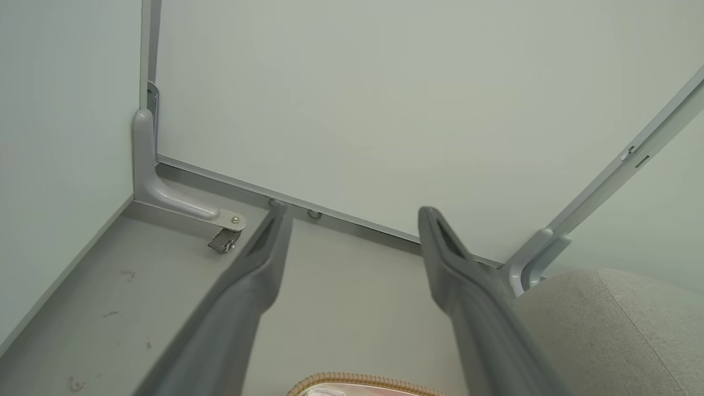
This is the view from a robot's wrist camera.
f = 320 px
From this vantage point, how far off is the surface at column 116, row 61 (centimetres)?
approx. 39.0 centimetres
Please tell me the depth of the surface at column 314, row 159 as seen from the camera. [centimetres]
approx. 69.3 centimetres
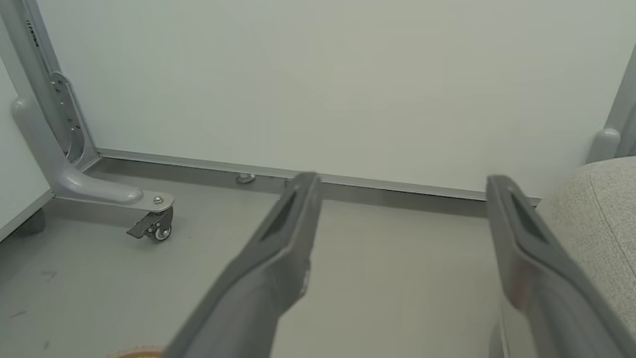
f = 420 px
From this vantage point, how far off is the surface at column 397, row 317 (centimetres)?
approx. 64.0 centimetres
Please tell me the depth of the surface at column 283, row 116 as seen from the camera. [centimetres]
approx. 76.0 centimetres
